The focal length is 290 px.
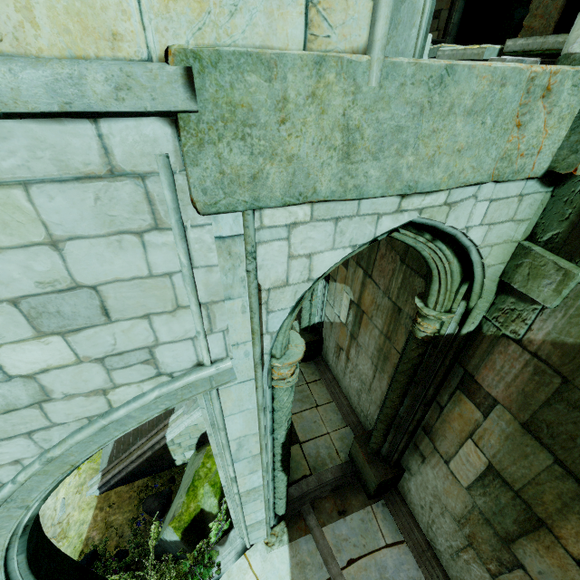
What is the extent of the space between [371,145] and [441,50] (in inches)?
180

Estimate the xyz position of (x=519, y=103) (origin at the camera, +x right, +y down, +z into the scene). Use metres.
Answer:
(1.62, -1.31, 2.04)

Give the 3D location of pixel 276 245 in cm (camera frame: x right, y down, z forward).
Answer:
(-9, -31, 202)

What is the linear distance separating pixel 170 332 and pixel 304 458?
639 cm

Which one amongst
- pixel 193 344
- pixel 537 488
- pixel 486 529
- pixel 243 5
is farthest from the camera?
pixel 486 529

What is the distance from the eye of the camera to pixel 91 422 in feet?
7.70

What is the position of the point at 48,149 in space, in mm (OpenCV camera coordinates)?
(-1085, -633, 1303)

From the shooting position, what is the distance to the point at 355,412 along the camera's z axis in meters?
7.96

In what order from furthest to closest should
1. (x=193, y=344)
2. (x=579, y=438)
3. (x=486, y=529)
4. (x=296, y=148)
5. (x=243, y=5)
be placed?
(x=486, y=529), (x=579, y=438), (x=193, y=344), (x=296, y=148), (x=243, y=5)

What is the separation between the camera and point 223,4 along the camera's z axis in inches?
49.1

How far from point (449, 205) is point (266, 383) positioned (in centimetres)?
237

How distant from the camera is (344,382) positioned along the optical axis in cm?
827

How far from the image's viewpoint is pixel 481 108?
6.23ft

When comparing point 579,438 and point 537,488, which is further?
point 537,488

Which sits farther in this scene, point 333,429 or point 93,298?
point 333,429

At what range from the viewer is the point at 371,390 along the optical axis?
6906 mm

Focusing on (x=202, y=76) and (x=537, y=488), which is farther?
(x=537, y=488)

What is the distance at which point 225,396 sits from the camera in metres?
2.80

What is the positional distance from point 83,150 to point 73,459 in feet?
8.49

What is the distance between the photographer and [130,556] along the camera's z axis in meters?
8.09

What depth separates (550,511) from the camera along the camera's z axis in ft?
11.1

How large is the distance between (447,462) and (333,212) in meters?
5.07

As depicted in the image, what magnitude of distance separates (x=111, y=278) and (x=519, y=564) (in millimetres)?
6047
